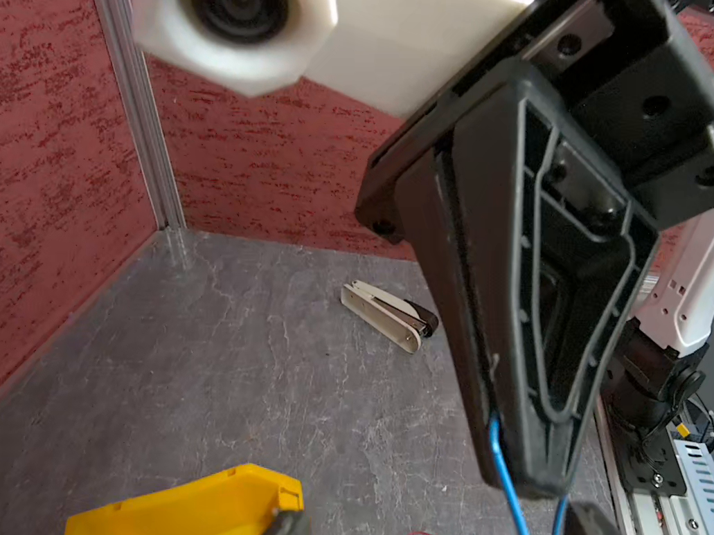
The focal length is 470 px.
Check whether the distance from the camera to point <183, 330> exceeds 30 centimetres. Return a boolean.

True

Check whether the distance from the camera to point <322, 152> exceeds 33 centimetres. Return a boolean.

True

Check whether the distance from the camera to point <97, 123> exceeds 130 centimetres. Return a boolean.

False

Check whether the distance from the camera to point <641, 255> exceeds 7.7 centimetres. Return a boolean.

True

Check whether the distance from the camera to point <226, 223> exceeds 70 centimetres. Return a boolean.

True

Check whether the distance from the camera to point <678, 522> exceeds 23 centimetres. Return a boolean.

True

